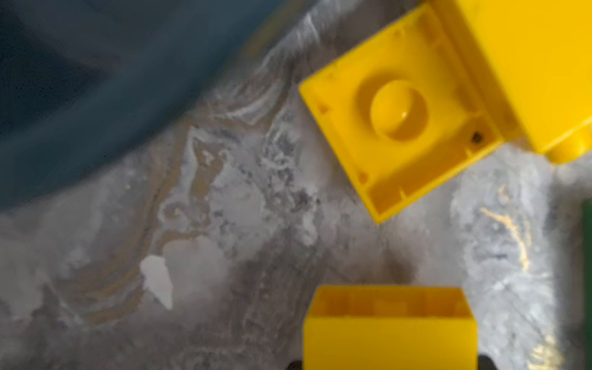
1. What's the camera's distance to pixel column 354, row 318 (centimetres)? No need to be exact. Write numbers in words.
nine centimetres
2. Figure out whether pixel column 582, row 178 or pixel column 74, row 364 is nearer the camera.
pixel column 582, row 178
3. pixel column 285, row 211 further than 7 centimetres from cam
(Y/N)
Y
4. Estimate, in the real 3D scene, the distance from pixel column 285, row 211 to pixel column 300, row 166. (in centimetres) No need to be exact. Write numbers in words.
one centimetre
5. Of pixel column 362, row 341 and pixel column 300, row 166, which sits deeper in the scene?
pixel column 300, row 166
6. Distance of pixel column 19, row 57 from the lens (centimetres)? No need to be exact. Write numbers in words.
eleven centimetres
